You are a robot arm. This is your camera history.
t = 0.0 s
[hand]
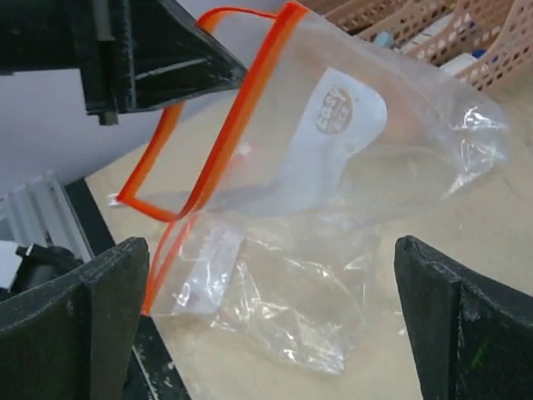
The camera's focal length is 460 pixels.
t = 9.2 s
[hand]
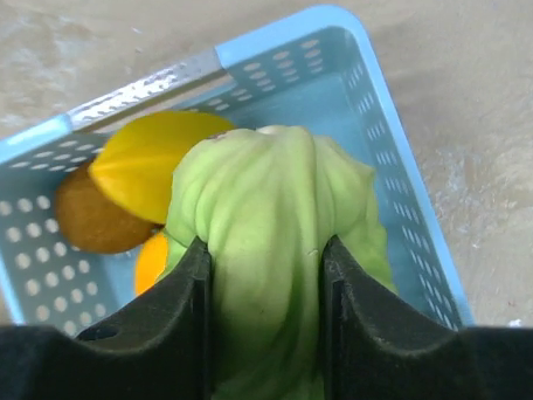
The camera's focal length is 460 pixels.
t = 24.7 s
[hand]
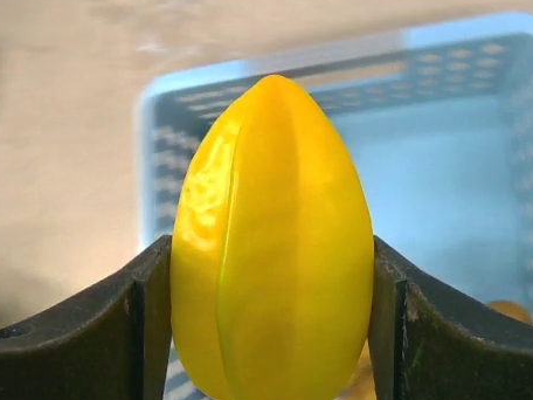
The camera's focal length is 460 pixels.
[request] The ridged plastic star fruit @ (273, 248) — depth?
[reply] about 0.12 m
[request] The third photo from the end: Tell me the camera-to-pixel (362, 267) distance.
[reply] about 0.55 m
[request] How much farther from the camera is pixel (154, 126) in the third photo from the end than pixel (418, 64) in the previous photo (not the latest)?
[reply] 0.51 m
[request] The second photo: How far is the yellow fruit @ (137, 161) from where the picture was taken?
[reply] about 0.22 m
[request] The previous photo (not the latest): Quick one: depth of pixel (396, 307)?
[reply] about 0.09 m
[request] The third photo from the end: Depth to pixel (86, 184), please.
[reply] about 0.73 m
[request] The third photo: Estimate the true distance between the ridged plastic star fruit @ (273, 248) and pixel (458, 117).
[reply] about 0.21 m
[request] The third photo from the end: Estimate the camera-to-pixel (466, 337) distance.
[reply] about 0.09 m
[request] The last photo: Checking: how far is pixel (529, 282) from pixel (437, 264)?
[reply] about 0.05 m
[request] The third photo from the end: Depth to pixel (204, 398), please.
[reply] about 0.50 m
